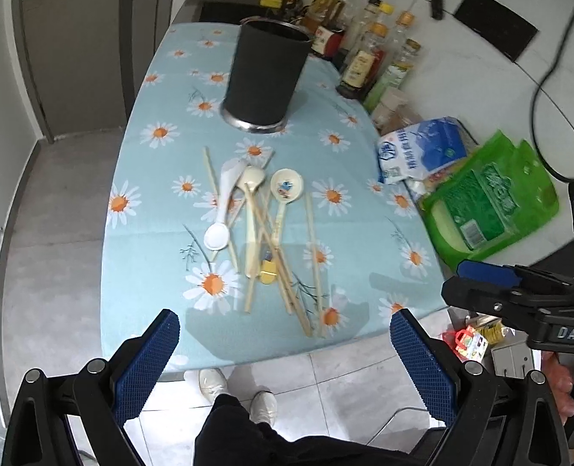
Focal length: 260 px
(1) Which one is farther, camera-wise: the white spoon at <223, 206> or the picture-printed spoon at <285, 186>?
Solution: picture-printed spoon
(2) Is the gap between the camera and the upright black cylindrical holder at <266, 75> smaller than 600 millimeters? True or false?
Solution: True.
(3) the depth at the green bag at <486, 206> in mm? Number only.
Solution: 310
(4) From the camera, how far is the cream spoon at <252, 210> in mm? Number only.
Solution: 314
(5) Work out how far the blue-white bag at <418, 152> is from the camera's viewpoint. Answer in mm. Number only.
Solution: 409
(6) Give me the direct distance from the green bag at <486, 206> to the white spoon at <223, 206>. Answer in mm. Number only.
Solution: 370
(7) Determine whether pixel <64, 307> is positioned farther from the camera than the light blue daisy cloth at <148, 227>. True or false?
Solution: True.
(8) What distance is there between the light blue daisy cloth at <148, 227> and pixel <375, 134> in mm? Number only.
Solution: 445
